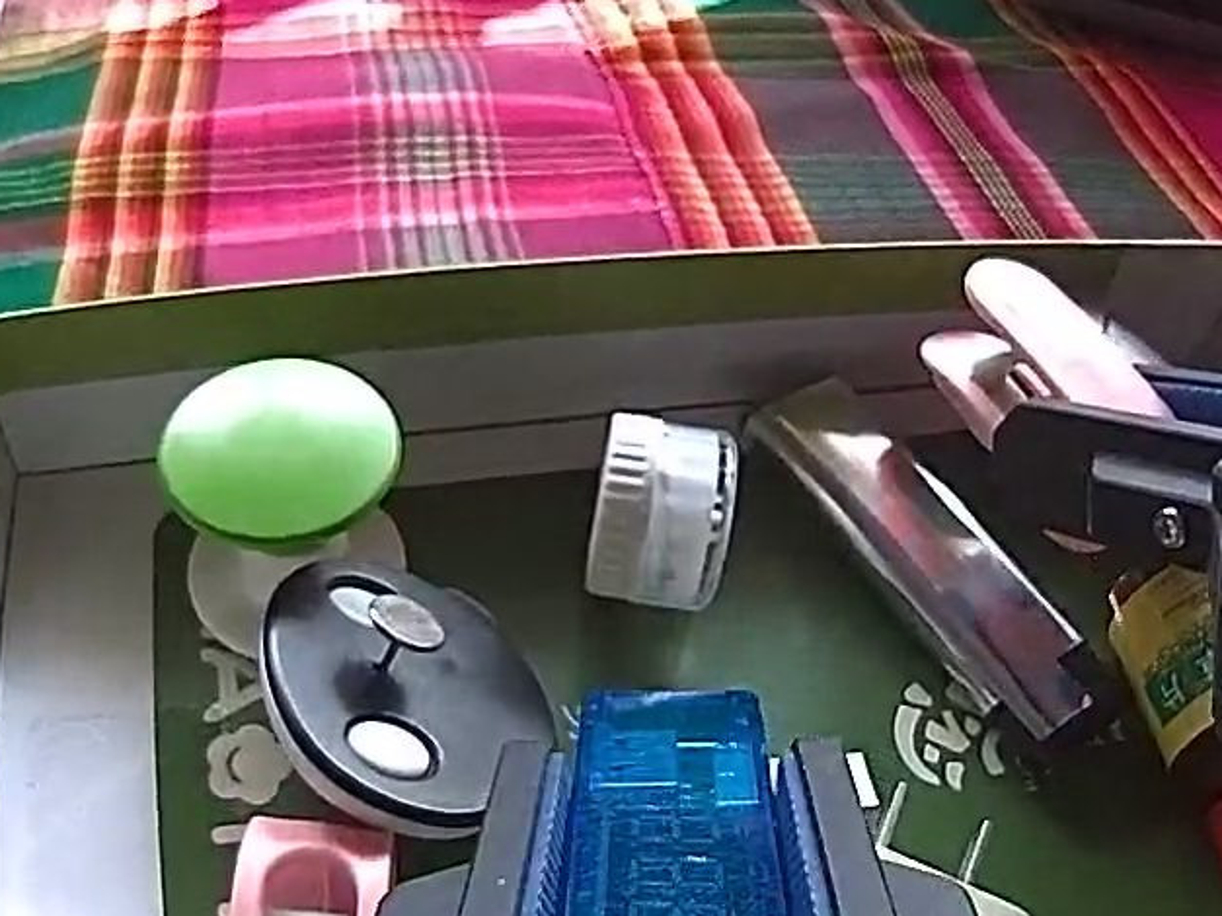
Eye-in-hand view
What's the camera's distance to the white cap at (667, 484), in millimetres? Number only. 169
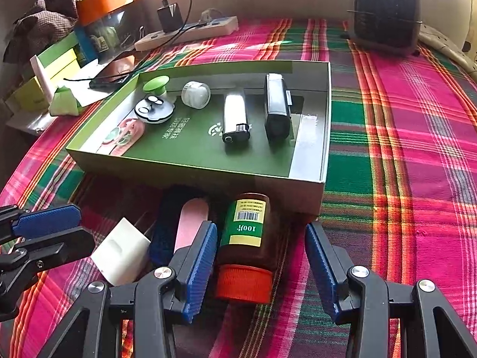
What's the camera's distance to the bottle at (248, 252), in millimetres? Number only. 105
